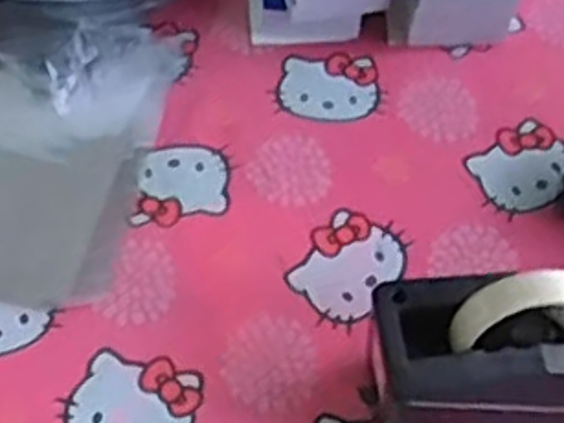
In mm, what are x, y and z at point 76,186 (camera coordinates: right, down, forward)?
(-151, -19, 767)

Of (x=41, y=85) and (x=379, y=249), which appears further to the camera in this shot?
(x=41, y=85)

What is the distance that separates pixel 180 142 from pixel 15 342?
198 mm

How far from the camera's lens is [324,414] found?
652 mm

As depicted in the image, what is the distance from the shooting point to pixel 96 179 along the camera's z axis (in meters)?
0.771

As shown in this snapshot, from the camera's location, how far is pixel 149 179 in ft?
2.527

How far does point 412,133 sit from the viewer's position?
794 millimetres

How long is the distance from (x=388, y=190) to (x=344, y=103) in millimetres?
95

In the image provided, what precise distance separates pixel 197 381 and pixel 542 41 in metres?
0.415

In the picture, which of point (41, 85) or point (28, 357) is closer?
point (28, 357)

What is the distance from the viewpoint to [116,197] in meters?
0.762

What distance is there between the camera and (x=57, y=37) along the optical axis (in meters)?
0.840

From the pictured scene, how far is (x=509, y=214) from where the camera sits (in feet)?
2.438

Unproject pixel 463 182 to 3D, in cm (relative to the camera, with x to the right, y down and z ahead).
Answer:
(13.5, -2.1, 76.2)

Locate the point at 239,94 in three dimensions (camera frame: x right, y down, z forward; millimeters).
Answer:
(-33, -93, 822)

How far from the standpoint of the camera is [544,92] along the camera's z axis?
32.43 inches

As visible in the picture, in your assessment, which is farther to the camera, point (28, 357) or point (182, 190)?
point (182, 190)

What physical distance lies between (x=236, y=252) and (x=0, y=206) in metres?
0.175

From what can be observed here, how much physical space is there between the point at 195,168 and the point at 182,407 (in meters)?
0.196

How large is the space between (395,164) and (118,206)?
0.676 feet

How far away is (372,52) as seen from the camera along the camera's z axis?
2.775 ft
